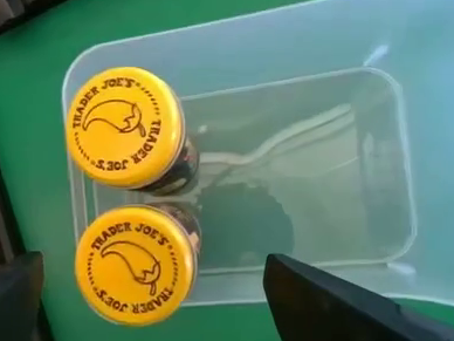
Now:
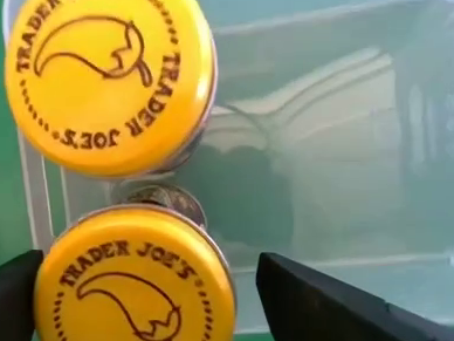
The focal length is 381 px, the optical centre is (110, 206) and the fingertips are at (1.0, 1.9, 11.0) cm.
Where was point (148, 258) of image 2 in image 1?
[141, 233]
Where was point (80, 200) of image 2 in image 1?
[106, 203]
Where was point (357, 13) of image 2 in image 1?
[313, 81]
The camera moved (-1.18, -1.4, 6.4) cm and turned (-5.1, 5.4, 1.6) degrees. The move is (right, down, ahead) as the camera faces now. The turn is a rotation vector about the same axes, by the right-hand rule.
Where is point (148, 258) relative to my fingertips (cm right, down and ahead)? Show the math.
Same point in image 1: (141, 233)
Lens distortion: small
Without the rotation = (141, 233) rotated by (5.1, -5.4, -1.6) degrees = (105, 199)
Shift in y = 199 − 258 = -59 px
Pixels from centre = 199 − 206 = -7 px
Depth = (focal length × move down − pixels from centre × move ahead) / shift = (381 × (-1.4) − (-7) × 6.4) / (-59) = (-533.4 − (-44.8)) / (-59) = -488.6 / (-59) = 8.3 cm
Right of the camera = (x − centre x) × depth / focal length = (148 − 110) × 8.3 / 381 = 0.8 cm
Down from the camera = (y − centre y) × depth / focal length = (258 − 206) × 8.3 / 381 = 1.1 cm
Offset = (right, down, depth) − fingertips = (0.8, 1.1, 8.3) − (1.0, 1.9, 11.0) = (-0.2, -0.8, -2.7) cm
Would closing now pinch that exact spot? maybe
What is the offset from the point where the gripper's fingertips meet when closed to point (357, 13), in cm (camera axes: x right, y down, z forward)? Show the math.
Same point in image 1: (313, 81)
Lens distortion: small
Without the rotation = (313, 81) rotated by (5.1, -5.4, -1.6) degrees = (271, 44)
Shift in x = 271 − 357 = -86 px
Pixels from centre = 271 − 110 = 161 px
Depth = (focal length × move right − pixels from centre × move ahead) / shift = (381 × (-1.18) − 161 × 6.4) / (-86) = (-449.58 − 1030.4) / (-86) = -1479.98 / (-86) = 17.2 cm
Right of the camera ≈ 11.3 cm
Down from the camera ≈ -8.8 cm
Offset = (right, down, depth) − fingertips = (11.3, -8.8, 17.2) − (1.0, 1.9, 11.0) = (10.3, -10.7, 6.2) cm
Would closing now pinch that exact spot? no
